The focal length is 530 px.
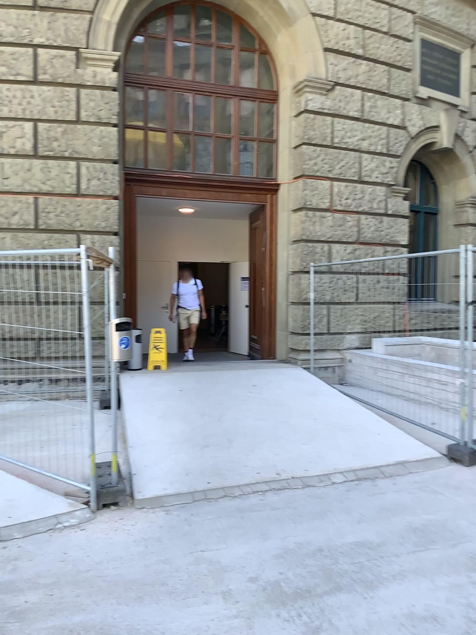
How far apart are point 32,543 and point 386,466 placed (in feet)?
9.72

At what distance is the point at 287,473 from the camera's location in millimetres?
4500

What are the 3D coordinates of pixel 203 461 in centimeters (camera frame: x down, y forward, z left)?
(135, 473, 30)

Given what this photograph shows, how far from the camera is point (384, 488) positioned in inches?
169

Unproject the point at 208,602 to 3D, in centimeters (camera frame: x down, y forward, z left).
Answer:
(154, 278, 15)

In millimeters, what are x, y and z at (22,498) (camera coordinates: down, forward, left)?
(1427, 4004, 1630)

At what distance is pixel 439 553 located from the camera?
3.22m

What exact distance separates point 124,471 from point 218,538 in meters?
1.36

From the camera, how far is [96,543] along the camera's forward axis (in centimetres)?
343

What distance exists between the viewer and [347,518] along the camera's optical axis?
3.74 metres

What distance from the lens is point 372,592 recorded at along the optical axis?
2828 millimetres

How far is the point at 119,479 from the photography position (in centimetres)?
412

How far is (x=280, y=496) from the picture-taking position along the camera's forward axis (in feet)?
13.8

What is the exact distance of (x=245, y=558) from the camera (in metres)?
3.21
